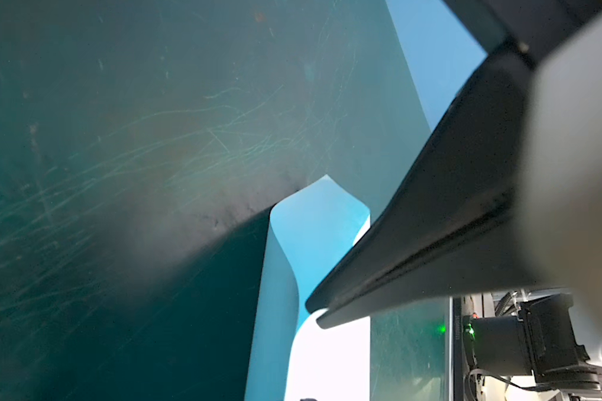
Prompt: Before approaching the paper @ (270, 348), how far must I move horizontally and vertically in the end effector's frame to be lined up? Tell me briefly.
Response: Move the gripper 1.0 centimetres left and 3.3 centimetres down.

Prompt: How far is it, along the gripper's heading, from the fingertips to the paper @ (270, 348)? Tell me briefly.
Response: 4.0 centimetres ahead.

